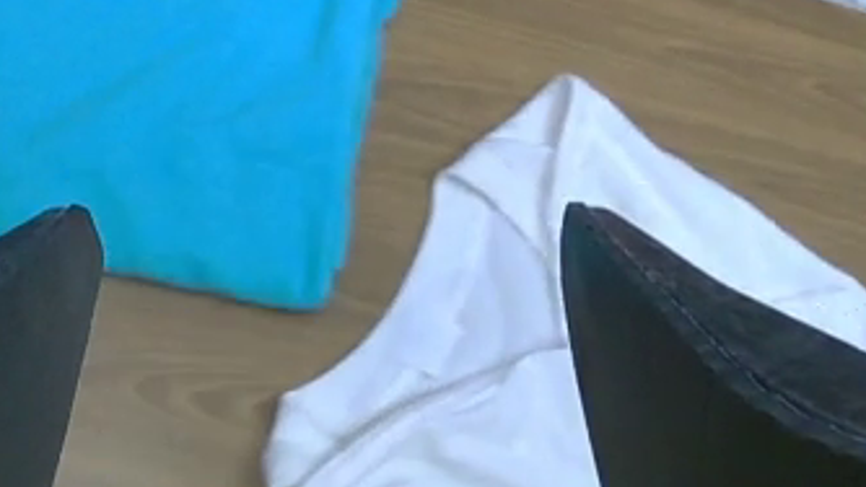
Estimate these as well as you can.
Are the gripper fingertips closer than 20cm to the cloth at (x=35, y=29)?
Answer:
No
